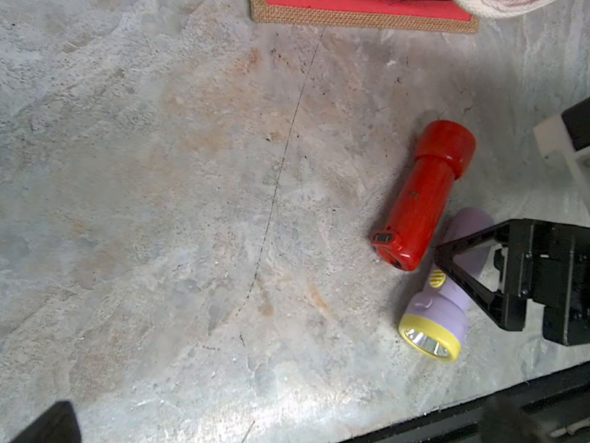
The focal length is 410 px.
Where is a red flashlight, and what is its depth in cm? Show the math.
Location: (444, 153)
Endpoints: (404, 184), (445, 204)
Apparent size = √((445 − 404)² + (204 − 184)²) = 46 px
Physical size ≈ 3.5 cm
Distance = focal length × physical size ÷ apparent size = 410 × 3.5 ÷ 46 = 31.2 cm
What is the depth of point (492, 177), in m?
0.402
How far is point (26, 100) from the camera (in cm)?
26.3
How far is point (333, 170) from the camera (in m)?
0.337
